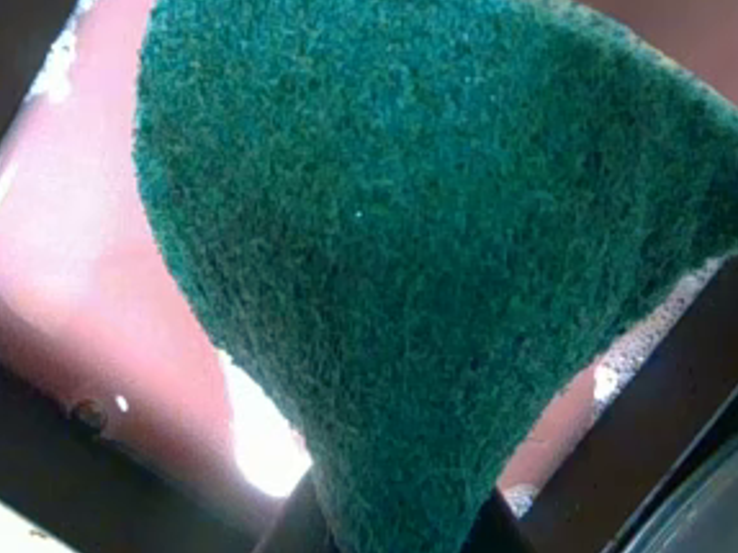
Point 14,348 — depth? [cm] Roughly 23.9 cm.
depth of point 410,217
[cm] Depth: 7.0 cm.
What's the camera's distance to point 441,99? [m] I'd estimate 0.069 m.
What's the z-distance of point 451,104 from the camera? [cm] Roughly 6.9 cm from the viewpoint.
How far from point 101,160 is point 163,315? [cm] They're about 4.5 cm apart.
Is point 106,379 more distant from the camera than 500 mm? no
